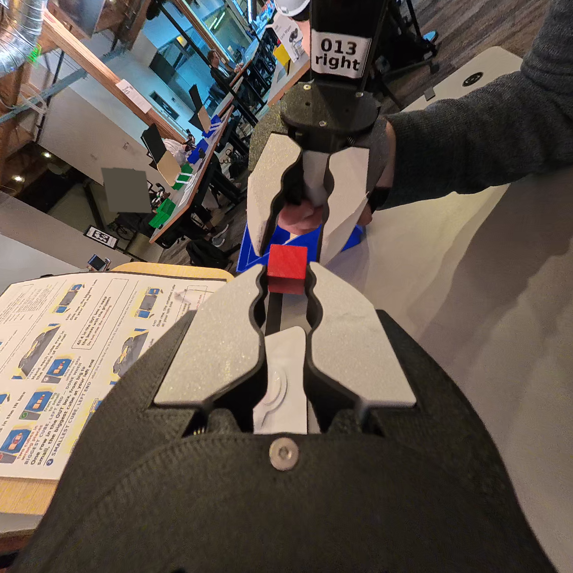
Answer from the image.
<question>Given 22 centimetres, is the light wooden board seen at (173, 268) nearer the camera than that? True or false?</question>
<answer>False</answer>
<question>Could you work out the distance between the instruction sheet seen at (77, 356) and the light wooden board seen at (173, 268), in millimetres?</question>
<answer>Somewhere around 189 millimetres.</answer>
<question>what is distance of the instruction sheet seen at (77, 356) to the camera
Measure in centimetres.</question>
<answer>It's about 33.8 centimetres away.</answer>
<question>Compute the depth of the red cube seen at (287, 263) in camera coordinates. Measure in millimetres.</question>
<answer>Estimated at 126 millimetres.</answer>
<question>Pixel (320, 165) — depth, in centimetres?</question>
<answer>It's roughly 19.3 centimetres from the lens.</answer>
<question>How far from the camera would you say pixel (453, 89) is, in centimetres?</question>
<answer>About 52.7 centimetres.</answer>
